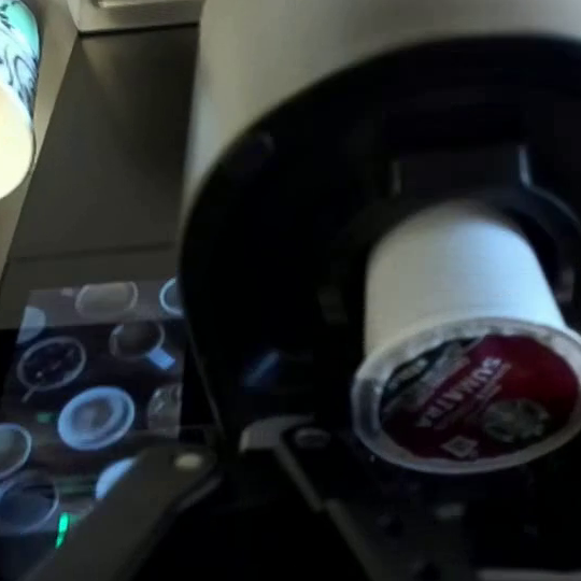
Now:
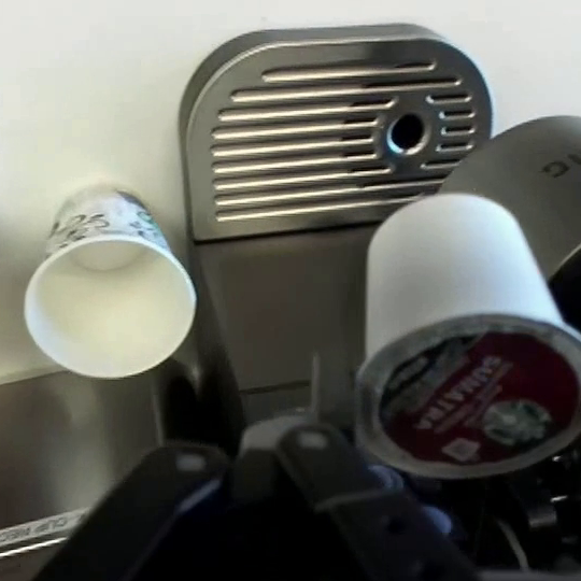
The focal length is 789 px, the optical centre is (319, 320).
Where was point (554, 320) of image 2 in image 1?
moved
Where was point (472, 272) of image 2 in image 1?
moved
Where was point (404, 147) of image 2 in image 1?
out of view
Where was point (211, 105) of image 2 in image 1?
out of view
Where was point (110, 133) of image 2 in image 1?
out of view
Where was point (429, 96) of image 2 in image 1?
out of view
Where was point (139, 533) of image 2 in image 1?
on the gripper
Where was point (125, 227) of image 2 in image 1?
out of view
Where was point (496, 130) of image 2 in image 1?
out of view
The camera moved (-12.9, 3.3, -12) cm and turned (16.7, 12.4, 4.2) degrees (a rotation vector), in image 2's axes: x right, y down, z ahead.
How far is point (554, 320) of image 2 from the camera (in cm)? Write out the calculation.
Match in image 1: it moved, so can't triangulate
Estimated depth ≈ 14.6 cm
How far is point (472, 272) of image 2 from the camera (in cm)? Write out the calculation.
Match in image 1: it moved, so can't triangulate
Estimated depth ≈ 15.4 cm
